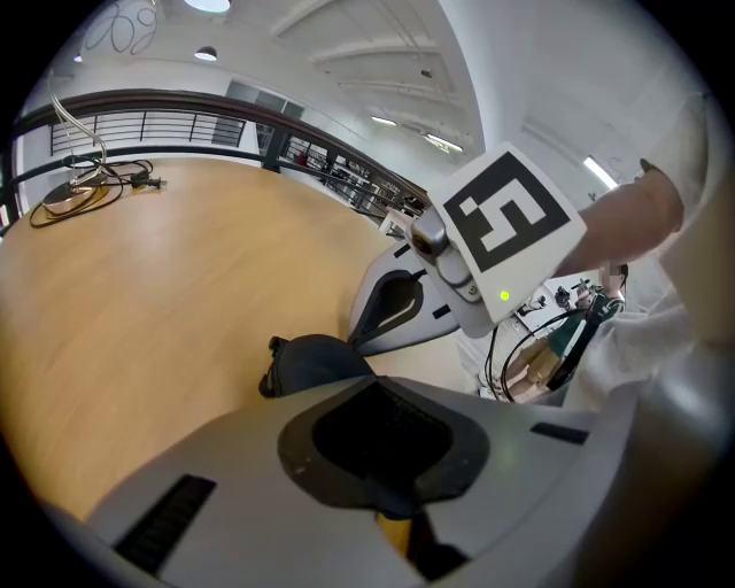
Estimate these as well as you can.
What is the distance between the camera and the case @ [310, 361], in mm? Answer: About 119 millimeters from the camera.
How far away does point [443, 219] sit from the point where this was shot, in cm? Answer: 9.8 centimeters or so.
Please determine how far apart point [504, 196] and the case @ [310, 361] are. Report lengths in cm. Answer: About 15.9 centimeters.
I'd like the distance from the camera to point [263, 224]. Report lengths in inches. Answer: 10.7 inches or so.
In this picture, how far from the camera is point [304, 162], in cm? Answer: Roughly 414.4 centimeters.
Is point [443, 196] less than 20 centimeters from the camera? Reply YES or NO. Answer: YES
